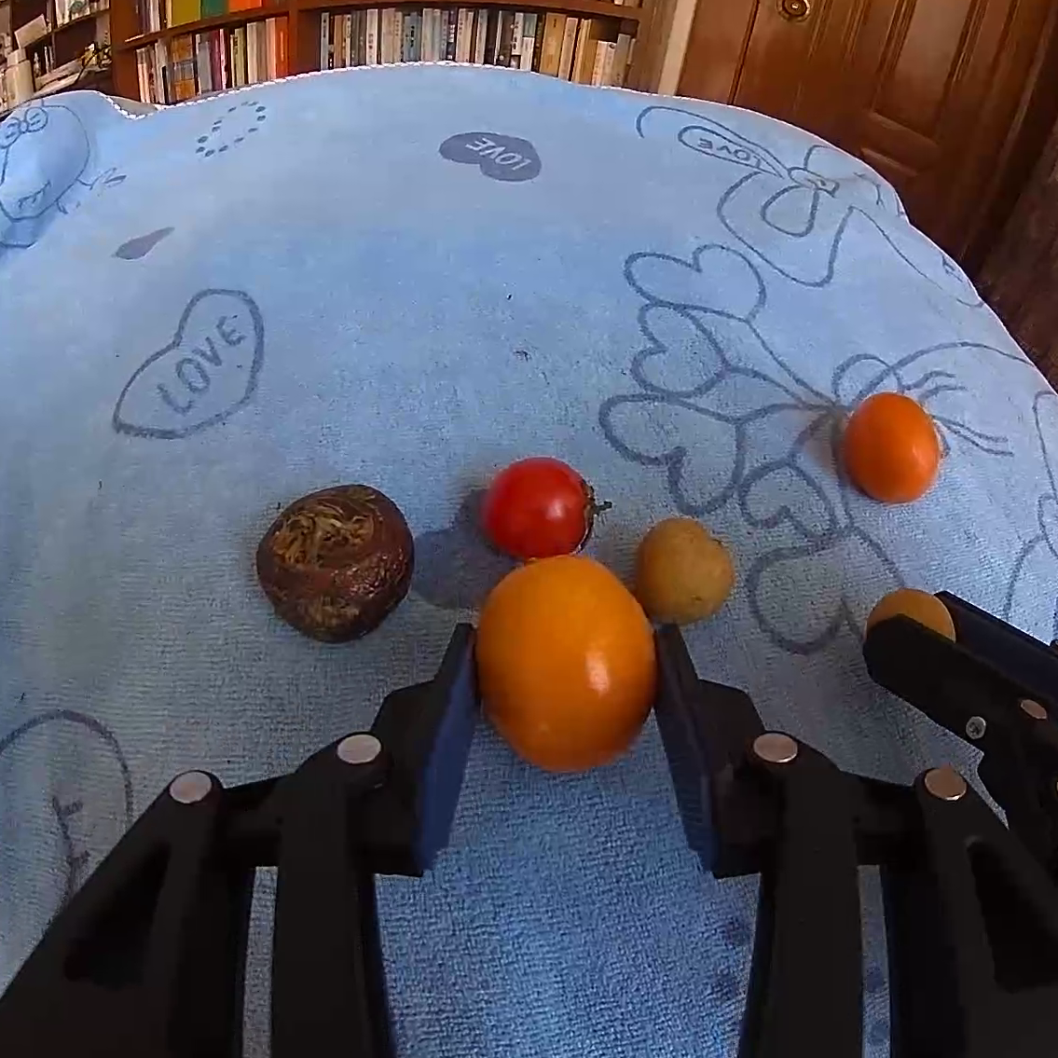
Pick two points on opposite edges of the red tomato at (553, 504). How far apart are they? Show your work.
Actual size ~ 3.0 cm
Edges: (480, 517), (594, 498)
Size in pixels = sqrt((594 - 480)**2 + (517 - 498)**2) = 116 px
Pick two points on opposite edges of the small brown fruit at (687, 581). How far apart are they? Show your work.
Actual size ~ 2.6 cm
Edges: (643, 538), (717, 611)
Size in pixels = sqrt((717 - 643)**2 + (611 - 538)**2) = 104 px
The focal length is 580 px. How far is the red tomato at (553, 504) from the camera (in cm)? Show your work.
Depth = focal length * actual size / size in pixels = 580 * 3.0 / 116 = 15.0 cm
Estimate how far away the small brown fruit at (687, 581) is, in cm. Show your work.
Depth = focal length * actual size / size in pixels = 580 * 2.6 / 104 = 14.5 cm
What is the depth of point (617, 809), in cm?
11.7
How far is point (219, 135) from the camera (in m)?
0.298
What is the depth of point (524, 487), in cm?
14.3
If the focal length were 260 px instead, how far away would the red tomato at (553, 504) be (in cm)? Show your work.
Depth = focal length * actual size / size in pixels = 260 * 3.0 / 116 = 6.7 cm
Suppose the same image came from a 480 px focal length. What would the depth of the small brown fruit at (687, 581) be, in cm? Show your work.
Depth = focal length * actual size / size in pixels = 480 * 2.6 / 104 = 12.0 cm
